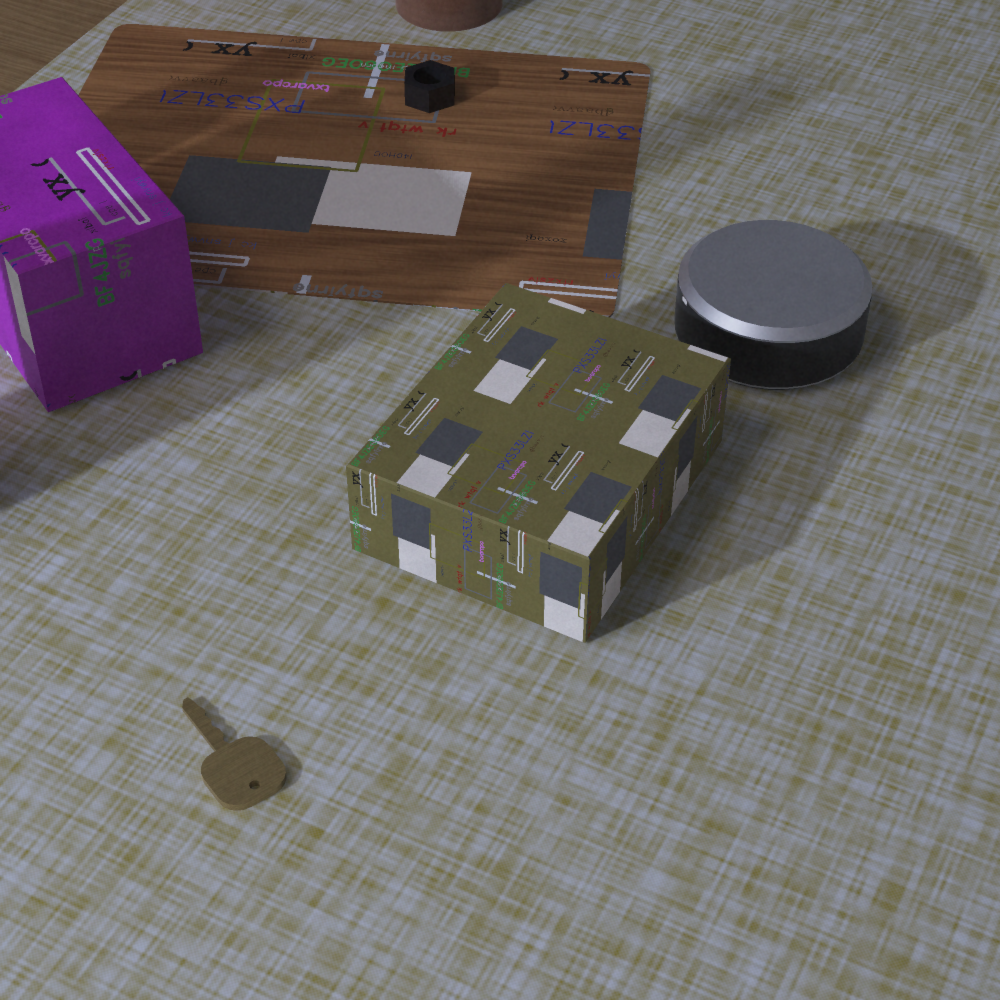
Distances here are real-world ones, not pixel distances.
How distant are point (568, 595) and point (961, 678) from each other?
151 mm

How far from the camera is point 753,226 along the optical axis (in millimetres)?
860

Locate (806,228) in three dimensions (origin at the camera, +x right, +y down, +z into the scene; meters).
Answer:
(0.138, -0.122, 0.859)

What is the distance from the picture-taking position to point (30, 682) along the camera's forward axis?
2.342 feet

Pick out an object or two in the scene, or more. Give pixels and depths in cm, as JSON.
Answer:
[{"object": "nut", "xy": [429, 86], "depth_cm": 97.8}]

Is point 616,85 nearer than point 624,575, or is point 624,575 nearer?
point 624,575

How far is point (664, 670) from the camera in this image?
0.72 m

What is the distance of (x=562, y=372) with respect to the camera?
2.522ft

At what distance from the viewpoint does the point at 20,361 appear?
2.714 ft

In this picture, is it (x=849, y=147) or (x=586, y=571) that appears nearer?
(x=586, y=571)

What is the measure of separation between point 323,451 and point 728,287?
0.622 ft

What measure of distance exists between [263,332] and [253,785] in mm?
254

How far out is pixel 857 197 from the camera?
93.5 cm

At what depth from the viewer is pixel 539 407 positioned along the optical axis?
754 millimetres

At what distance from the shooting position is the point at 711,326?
0.82 m

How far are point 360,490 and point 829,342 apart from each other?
0.722 feet

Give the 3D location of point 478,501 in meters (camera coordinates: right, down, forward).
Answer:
(-0.008, 0.001, 0.716)

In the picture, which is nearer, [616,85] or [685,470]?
[685,470]
